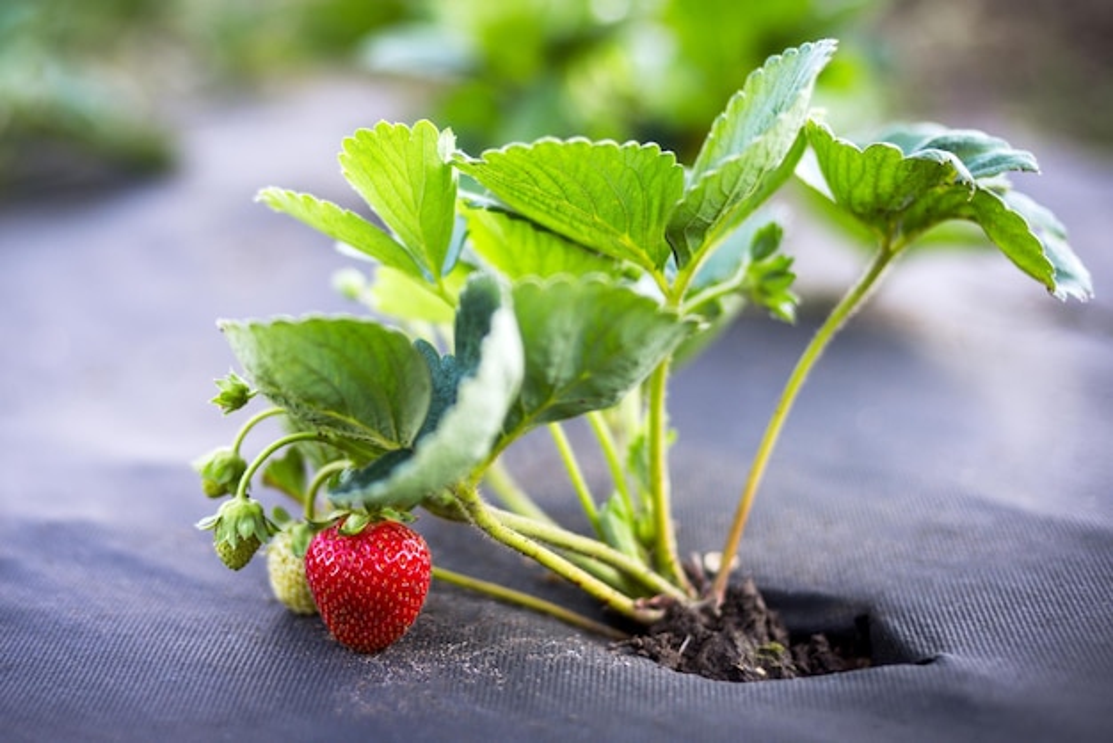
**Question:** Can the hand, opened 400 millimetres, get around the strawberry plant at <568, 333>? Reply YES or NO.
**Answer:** YES

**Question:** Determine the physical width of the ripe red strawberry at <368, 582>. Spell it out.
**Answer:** Thirty-one millimetres

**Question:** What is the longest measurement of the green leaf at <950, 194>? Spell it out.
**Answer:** Eighty-three millimetres

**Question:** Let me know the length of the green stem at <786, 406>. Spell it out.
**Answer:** One hundred thirteen millimetres

